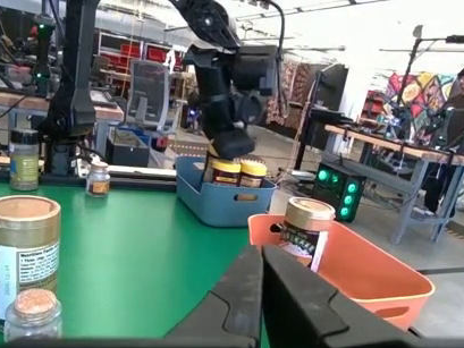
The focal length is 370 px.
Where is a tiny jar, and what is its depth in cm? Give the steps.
Location: (98, 177)
Edge pixels: (98, 160), (98, 196)
Span in pixels = 196 − 160 = 36 px
Real span ≈ 7.0 cm
Distance = focal length × real span / span in pixels = 370 × 7.0 / 36 = 71.9 cm
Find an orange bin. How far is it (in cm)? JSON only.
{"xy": [364, 272], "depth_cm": 46.7}
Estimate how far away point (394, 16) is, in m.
4.51
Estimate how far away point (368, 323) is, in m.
0.06
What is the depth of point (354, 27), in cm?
471.1
